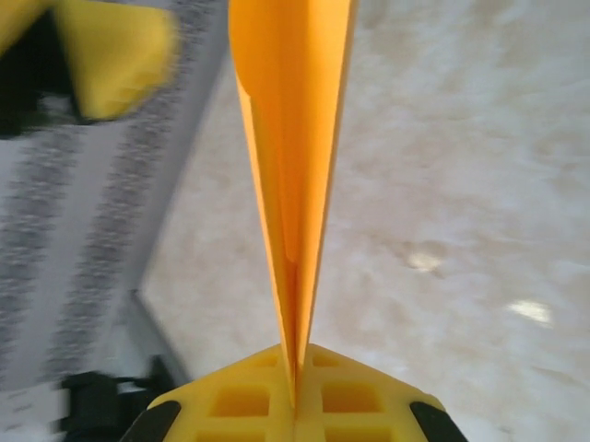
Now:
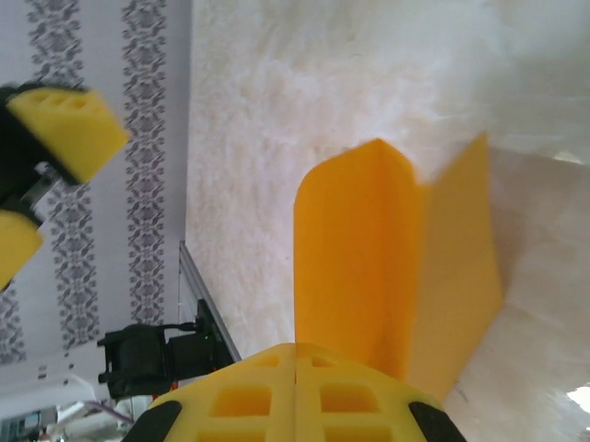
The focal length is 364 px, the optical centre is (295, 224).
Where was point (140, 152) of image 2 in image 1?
[119, 192]
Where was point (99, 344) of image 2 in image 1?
[60, 387]
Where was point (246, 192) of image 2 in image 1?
[266, 257]
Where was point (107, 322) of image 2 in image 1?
[14, 370]
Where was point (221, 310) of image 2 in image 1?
[193, 369]
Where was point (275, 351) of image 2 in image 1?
on the gripper
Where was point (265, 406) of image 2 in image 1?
on the gripper
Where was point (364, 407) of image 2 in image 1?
on the gripper
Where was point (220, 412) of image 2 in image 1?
on the gripper
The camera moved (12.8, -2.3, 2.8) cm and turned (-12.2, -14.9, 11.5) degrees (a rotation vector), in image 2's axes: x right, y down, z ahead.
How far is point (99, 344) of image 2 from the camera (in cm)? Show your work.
In image 1: (60, 387)
Lens distortion: small
With the camera's turn undone = (60, 387) rotated by (12.2, 14.9, -11.5) degrees = (211, 316)
Disparity in x = 211 − 99 = 112 px
Pixels from centre = 211 − 295 = -84 px
Depth = (focal length × move right − pixels from centre × move ahead) / disparity = (364 × 12.8 − (-84) × 2.8) / 112 = (4659.2 − (-235.2)) / 112 = 4894.4 / 112 = 43.7 cm
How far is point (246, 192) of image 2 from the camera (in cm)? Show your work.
In image 1: (266, 257)
Lens distortion: small
With the camera's turn undone = (266, 257) rotated by (12.2, 14.9, -11.5) degrees = (361, 175)
Disparity in x = 361 − 246 = 115 px
Pixels from centre = 361 − 295 = 66 px
Depth = (focal length × move right − pixels from centre × move ahead) / disparity = (364 × 12.8 − 66 × 2.8) / 115 = (4659.2 − 184.8) / 115 = 4474.4 / 115 = 38.9 cm
